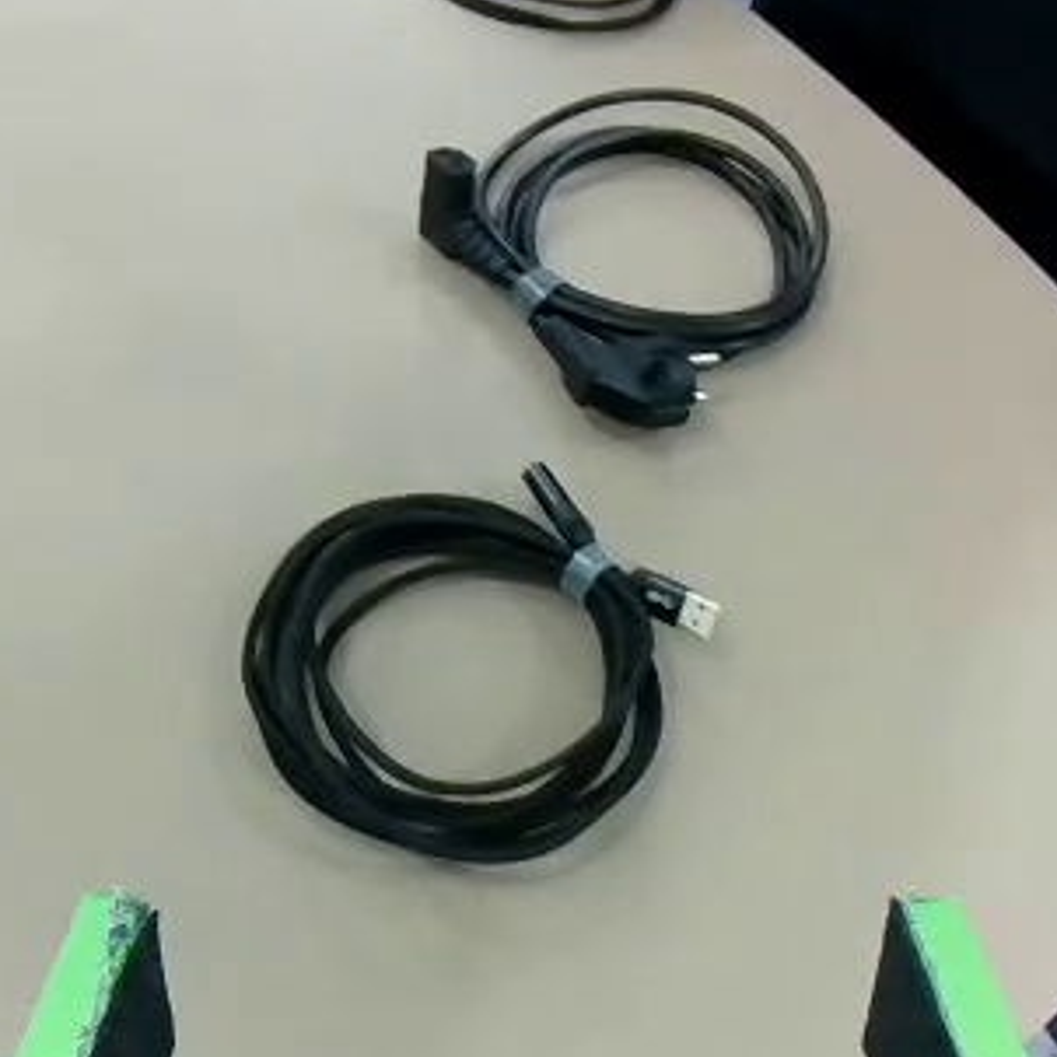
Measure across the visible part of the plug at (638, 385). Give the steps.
Real span ≈ 5.7 cm
Endpoints: (551, 356), (693, 403)
Span in the image = sqrt((693 - 551)^2 + (403 - 356)^2) = 150 px
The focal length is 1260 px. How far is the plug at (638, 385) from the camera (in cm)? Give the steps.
Depth = focal length * real span / span in the image = 1260 * 5.7 / 150 = 47.9 cm
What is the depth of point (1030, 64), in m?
0.56
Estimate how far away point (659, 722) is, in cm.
41.0
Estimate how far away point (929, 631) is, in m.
0.45
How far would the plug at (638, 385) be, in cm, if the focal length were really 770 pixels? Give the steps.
Depth = focal length * real span / span in the image = 770 * 5.7 / 150 = 29.3 cm
